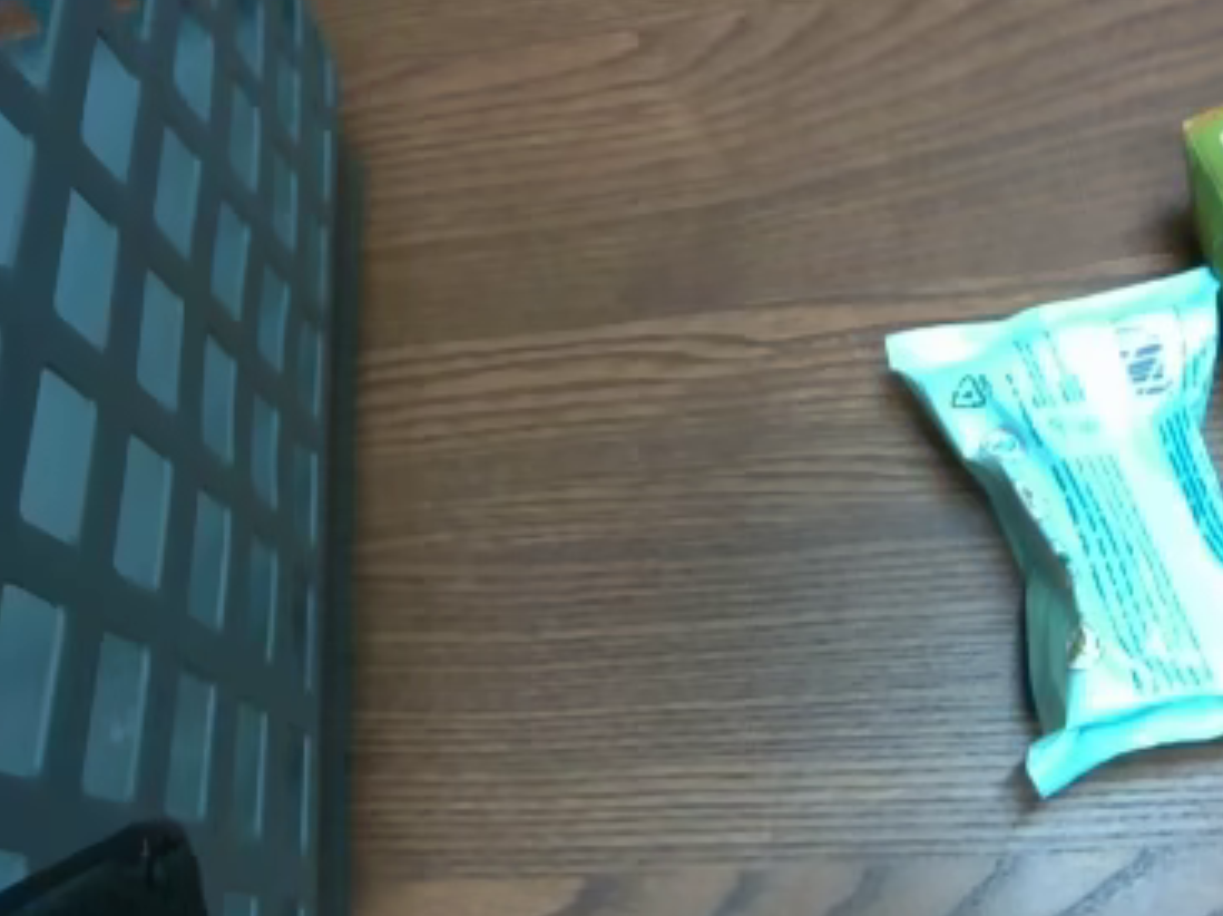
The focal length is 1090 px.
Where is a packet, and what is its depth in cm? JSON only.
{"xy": [1194, 643], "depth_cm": 23.5}
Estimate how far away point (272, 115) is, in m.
0.275
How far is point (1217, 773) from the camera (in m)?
0.257
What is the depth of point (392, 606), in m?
0.308
